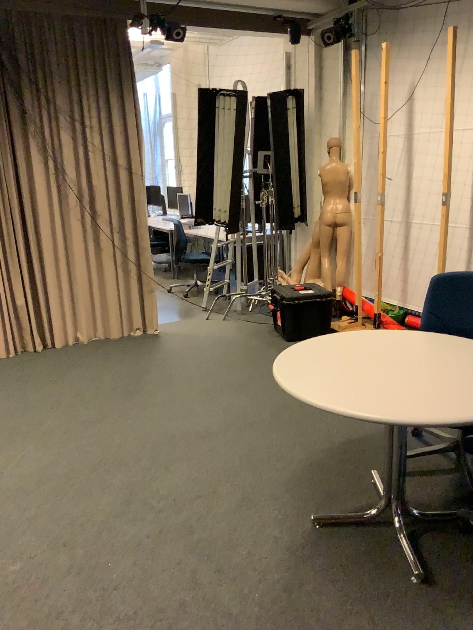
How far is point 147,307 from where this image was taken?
495 cm

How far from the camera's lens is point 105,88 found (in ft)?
14.7

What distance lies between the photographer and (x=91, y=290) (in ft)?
15.7

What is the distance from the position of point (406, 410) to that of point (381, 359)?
481mm

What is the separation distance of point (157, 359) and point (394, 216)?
99.6 inches

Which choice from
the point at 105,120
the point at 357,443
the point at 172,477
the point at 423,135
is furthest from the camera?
the point at 105,120

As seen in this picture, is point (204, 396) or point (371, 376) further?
point (204, 396)

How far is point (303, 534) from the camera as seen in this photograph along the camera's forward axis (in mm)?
2207

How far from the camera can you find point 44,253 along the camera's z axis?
14.8ft

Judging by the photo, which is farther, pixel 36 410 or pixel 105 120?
pixel 105 120

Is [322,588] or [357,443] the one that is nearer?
[322,588]

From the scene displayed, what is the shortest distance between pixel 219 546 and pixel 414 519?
0.83 m

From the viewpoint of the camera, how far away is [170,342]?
4746mm

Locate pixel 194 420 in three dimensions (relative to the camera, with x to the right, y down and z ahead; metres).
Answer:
(-0.25, 0.70, 3.26)

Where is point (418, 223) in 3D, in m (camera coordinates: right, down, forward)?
(1.59, -0.73, 4.54)

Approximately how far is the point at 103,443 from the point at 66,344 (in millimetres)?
1970

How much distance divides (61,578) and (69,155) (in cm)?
346

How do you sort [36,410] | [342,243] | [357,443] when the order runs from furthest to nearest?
[342,243]
[36,410]
[357,443]

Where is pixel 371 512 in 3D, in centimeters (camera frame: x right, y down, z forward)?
(59, 89, 228)

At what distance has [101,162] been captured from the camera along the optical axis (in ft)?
15.0

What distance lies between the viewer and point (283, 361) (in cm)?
219

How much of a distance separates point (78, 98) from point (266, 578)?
3955 mm

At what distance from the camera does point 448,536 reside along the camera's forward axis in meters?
2.18
